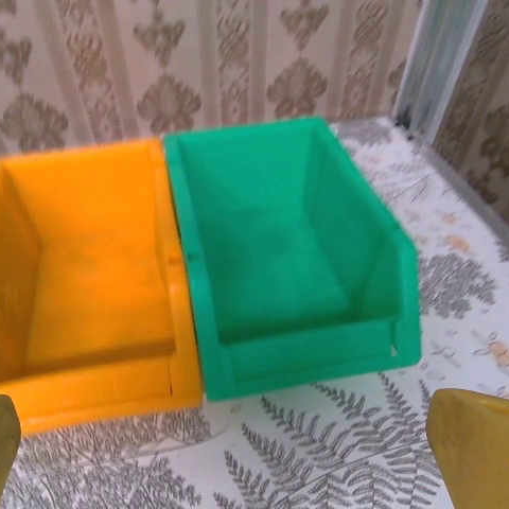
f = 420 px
Prompt: To spot the yellow-orange bin at (79,276) near the end of an edge-to-edge sweep of the photo, should the sweep begin at the right or left edge?
Response: right

Prompt: Would panning the wrist camera slightly left bring the yellow-orange bin at (79,276) nearer the image centre?
Response: yes

